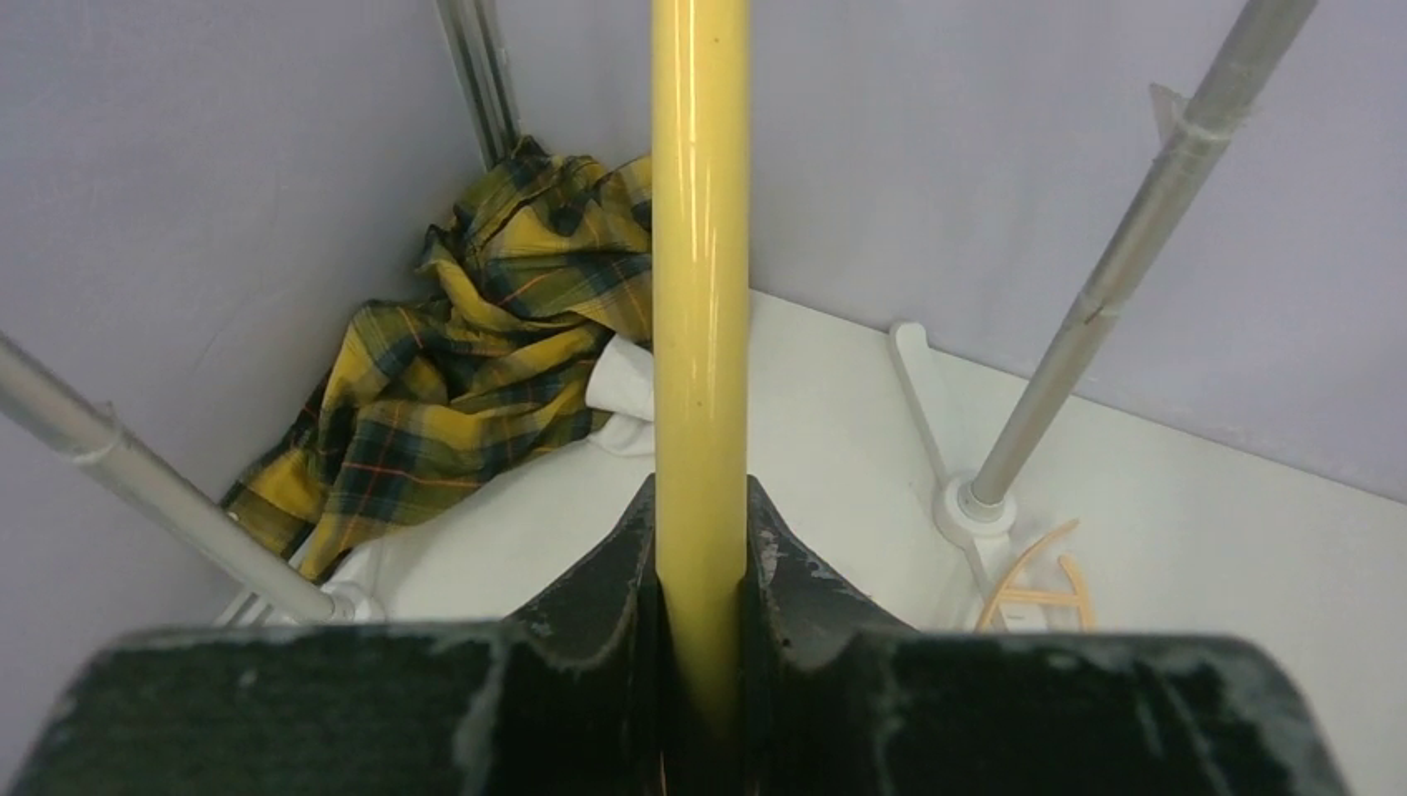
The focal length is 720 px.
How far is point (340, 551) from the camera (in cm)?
51.9
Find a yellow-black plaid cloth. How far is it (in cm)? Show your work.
Location: (447, 398)
Edge pixels: (399, 304), (560, 445)
Apparent size = √((560 − 399)² + (445 − 304)²) = 214 px
Real size ≈ 16.9 cm
Depth = focal length × real size ÷ apparent size = 720 × 16.9 ÷ 214 = 56.9 cm
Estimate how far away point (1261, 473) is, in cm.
59.6
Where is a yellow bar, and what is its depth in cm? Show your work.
Location: (691, 490)
Edge pixels: (656, 368), (745, 368)
Apparent size = 745 − 656 = 89 px
Real size ≈ 1.1 cm
Depth = focal length × real size ÷ apparent size = 720 × 1.1 ÷ 89 = 8.9 cm
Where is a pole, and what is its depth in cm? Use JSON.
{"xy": [1193, 153], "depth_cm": 28.1}
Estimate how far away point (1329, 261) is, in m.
0.472
